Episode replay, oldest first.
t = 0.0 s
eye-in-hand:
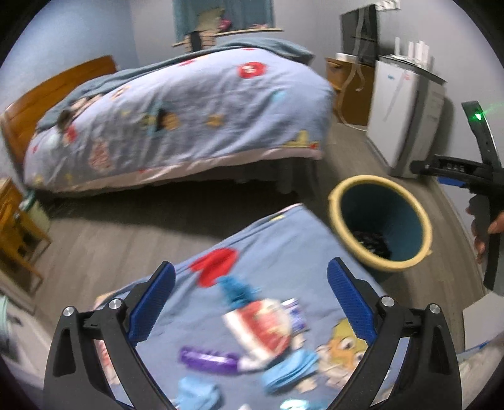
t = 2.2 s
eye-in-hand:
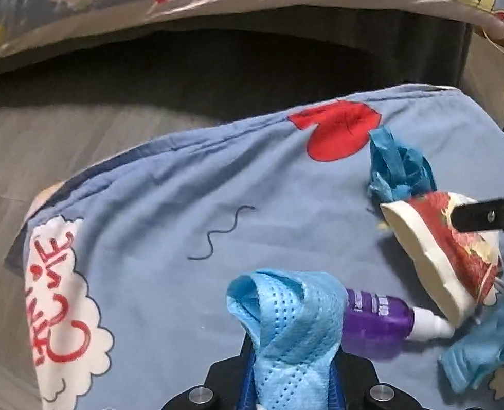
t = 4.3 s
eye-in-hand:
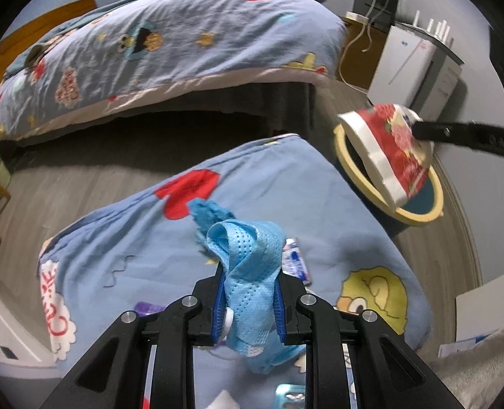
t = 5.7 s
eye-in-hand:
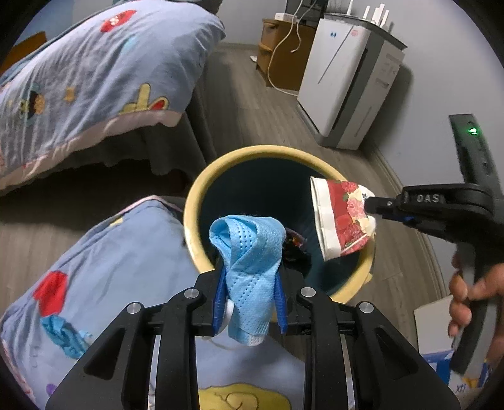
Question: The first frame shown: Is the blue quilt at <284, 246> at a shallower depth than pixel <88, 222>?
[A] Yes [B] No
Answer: A

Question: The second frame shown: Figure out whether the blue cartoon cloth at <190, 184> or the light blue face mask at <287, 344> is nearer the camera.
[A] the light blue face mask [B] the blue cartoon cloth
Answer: A

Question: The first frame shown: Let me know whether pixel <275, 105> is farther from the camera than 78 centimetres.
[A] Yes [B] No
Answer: B

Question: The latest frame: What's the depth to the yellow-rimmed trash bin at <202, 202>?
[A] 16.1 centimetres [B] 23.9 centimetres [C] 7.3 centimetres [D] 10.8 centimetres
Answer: B

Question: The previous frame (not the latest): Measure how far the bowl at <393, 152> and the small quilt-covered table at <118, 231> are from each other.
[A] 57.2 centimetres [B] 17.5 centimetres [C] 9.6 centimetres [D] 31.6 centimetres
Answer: D

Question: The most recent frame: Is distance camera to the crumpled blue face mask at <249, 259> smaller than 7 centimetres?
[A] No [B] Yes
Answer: A

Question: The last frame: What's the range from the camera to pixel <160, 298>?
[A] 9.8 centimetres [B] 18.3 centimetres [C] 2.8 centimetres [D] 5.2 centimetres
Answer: B

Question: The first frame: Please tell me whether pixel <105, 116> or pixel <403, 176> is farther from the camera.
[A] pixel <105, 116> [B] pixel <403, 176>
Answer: B

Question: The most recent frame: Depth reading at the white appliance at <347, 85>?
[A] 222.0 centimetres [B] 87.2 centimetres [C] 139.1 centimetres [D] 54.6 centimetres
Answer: D

